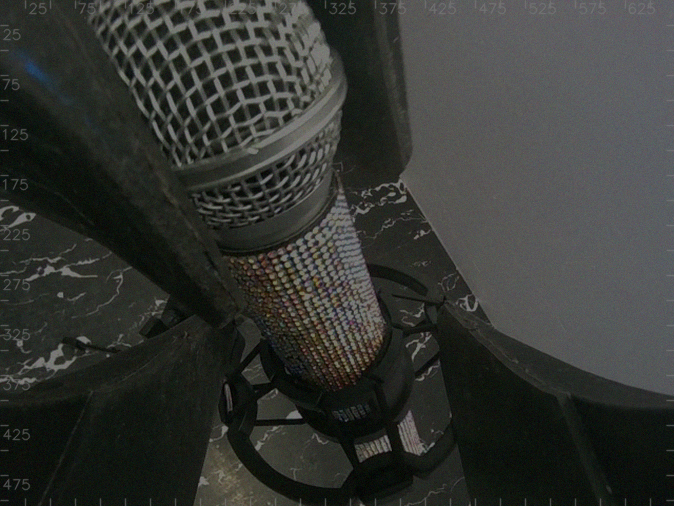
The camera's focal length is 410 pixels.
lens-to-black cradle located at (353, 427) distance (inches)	5.7
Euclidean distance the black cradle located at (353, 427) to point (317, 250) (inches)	3.0
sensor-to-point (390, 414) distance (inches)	5.7
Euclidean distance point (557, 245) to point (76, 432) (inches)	22.5
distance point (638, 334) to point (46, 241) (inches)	27.2
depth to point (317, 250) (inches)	3.9
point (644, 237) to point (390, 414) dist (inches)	17.6
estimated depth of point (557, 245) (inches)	20.8
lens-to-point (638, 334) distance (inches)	19.3
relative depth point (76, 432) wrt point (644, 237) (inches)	-15.3
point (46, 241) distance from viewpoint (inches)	17.7
